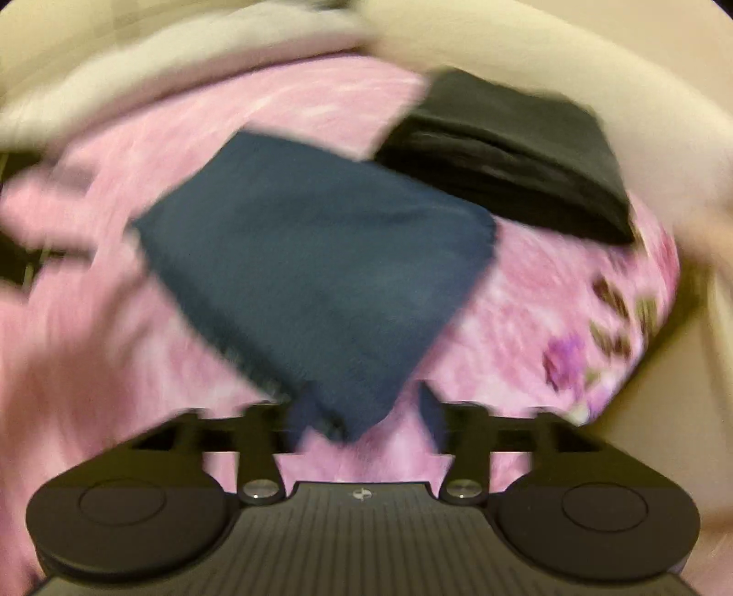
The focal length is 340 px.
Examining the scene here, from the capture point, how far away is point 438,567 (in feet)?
0.129

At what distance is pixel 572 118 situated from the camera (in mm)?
376

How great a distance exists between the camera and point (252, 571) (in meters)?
0.038

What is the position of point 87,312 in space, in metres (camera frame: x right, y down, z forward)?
(-0.301, -0.006, 0.285)

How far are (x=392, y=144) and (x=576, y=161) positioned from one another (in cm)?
23.0

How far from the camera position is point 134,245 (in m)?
0.343

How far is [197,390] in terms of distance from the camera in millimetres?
254

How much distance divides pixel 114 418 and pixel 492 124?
19.55 inches

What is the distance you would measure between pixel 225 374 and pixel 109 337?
14.1cm

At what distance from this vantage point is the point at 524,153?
1.068 ft

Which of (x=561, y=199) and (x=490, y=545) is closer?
(x=490, y=545)

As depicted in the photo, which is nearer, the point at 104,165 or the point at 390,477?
the point at 390,477

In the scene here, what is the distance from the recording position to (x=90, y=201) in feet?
1.344

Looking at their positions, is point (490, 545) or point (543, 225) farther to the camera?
point (543, 225)

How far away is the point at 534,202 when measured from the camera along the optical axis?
0.362 meters

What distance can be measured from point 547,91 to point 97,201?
83.8cm

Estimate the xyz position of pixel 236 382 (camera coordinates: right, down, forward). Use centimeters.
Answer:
(-10.2, 5.2, 26.2)
